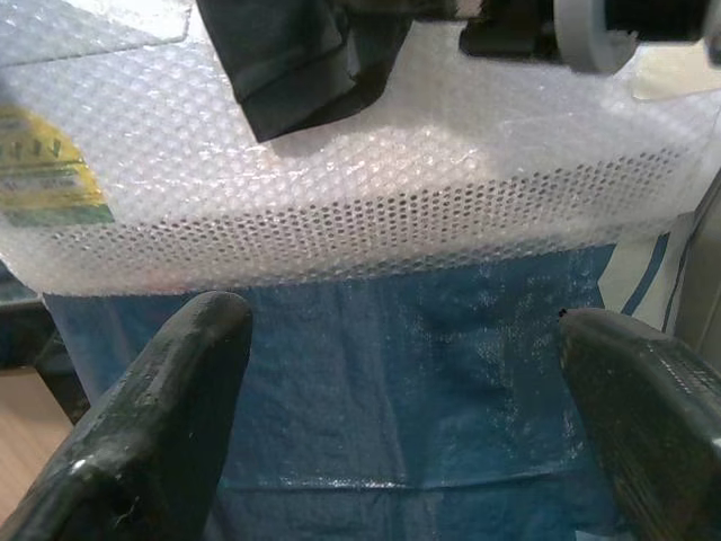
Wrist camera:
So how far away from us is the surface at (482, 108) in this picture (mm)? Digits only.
257

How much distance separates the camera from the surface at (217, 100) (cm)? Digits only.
25.5

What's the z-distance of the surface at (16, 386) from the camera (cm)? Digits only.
51.6

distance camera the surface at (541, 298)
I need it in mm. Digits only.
347

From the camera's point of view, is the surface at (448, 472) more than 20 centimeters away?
yes

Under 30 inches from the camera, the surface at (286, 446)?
yes

